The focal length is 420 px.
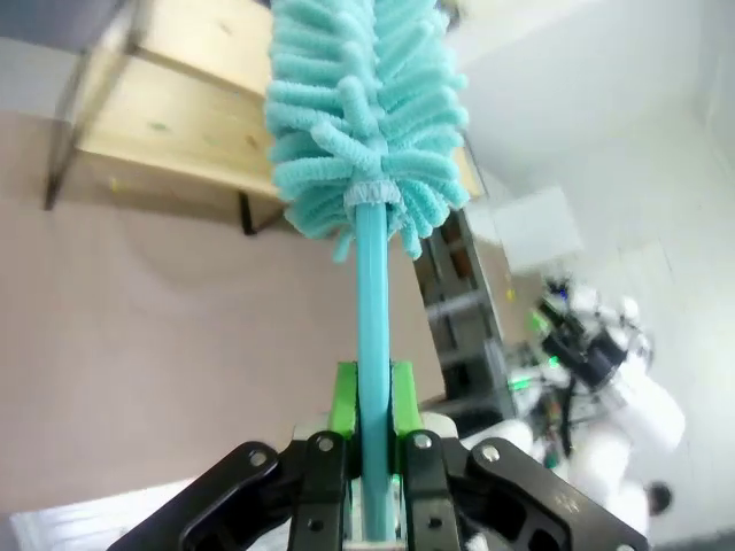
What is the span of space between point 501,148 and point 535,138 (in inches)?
10.99

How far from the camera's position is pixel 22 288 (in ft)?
1.436

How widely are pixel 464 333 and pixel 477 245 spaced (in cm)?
139.2

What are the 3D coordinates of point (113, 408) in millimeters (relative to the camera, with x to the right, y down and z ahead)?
(-364, 179, 499)

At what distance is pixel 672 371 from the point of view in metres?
2.674

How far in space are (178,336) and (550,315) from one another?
23.84 inches

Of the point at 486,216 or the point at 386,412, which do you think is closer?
the point at 386,412

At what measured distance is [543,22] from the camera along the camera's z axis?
1.619 meters

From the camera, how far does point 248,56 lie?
1.443ft

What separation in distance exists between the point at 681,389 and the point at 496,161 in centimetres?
240.3

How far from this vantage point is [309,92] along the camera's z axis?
122 mm

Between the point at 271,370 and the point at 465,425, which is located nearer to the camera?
the point at 271,370

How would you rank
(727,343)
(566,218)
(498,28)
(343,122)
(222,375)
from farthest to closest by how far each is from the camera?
(727,343) → (566,218) → (498,28) → (222,375) → (343,122)

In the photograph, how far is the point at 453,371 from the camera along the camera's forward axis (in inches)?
103.96

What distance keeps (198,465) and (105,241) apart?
380 millimetres

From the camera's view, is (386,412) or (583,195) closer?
(386,412)

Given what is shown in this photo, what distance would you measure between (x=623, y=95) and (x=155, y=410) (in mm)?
3108

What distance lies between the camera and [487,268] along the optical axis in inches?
81.86

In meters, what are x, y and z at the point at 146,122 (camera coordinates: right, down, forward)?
(-0.315, -0.227, 0.505)

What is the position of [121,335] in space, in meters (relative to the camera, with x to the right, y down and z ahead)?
(-0.369, 0.080, 0.545)

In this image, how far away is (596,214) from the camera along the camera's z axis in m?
3.100

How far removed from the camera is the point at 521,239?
234.8cm

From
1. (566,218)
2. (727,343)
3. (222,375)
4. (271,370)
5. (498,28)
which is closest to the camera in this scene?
(222,375)
